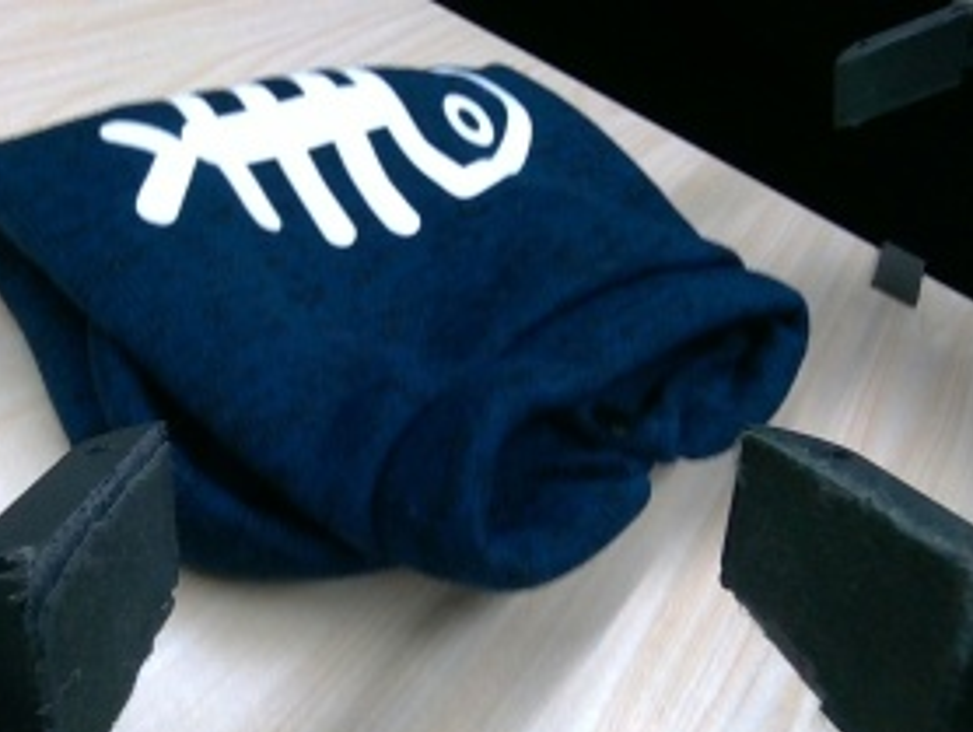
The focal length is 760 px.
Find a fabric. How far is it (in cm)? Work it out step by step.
Pixel: (351, 267)
Edge pixels: (22, 327), (806, 327)
Span in pixels = 806 − 22 = 784 px
Actual span ≈ 21.7 cm
Depth = focal length × actual span ÷ span in pixels = 760 × 21.7 ÷ 784 = 21.0 cm
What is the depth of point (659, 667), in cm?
18.4
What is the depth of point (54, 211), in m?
0.17
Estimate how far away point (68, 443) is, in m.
0.18
